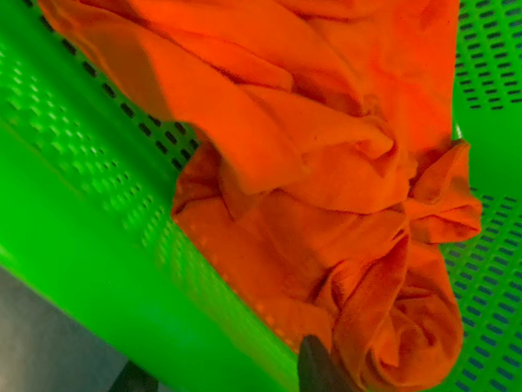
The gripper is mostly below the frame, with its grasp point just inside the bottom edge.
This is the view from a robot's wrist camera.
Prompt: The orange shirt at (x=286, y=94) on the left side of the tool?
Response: No.

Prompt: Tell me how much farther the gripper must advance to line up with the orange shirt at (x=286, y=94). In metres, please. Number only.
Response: 0.066

